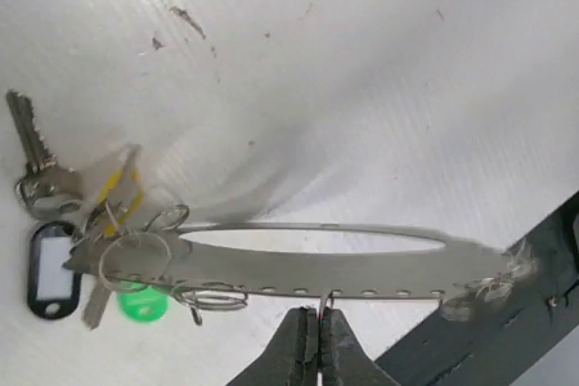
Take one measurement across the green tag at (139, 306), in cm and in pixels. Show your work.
True size ~ 2.1 cm
Edges: (122, 310), (168, 302)
Size in pixels = sqrt((168 - 122)**2 + (310 - 302)**2) = 47 px
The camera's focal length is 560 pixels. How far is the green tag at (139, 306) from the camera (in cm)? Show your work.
Distance from the camera = focal length * true size / size in pixels = 560 * 2.1 / 47 = 25.0 cm
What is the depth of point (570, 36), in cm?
32.5
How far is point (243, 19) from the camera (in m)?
0.238
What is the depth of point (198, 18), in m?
0.229
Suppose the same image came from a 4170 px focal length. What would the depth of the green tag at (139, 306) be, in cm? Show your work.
Distance from the camera = focal length * true size / size in pixels = 4170 * 2.1 / 47 = 186.3 cm
